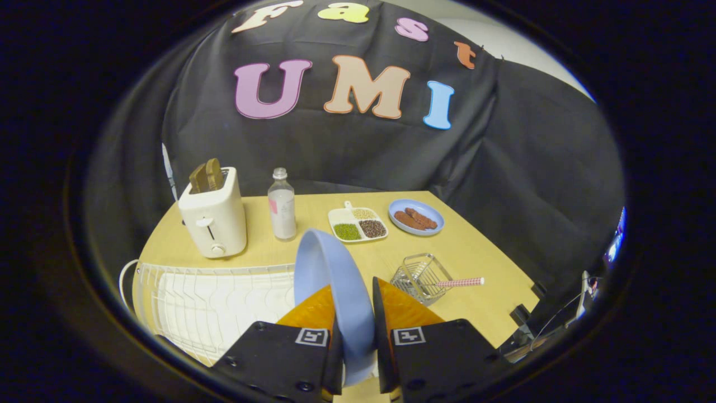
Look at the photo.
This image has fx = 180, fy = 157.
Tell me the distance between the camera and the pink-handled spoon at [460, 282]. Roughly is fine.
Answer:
243 millimeters
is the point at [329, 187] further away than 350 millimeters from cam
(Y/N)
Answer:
Y
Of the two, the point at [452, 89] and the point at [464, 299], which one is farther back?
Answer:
The point at [452, 89]
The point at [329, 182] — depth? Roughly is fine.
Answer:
836 millimeters
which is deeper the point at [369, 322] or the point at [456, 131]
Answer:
The point at [456, 131]
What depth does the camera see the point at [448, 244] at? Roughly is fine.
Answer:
518 millimeters
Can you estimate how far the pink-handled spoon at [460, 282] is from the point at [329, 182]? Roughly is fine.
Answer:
726 millimeters
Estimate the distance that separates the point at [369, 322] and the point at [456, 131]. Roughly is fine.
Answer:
1011 millimeters
